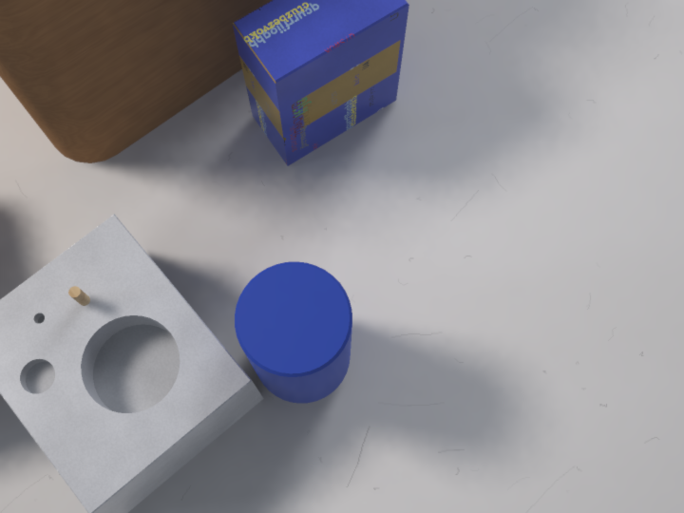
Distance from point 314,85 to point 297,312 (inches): 4.2
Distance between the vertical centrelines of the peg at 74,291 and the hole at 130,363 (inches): 1.4
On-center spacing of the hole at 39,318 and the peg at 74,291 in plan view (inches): 0.8
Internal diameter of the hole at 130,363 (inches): 1.6
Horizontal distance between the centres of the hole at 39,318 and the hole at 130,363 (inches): 1.7
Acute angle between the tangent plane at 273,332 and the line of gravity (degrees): 90
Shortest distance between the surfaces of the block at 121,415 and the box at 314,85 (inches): 3.3
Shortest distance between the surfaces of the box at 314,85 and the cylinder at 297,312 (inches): 3.0
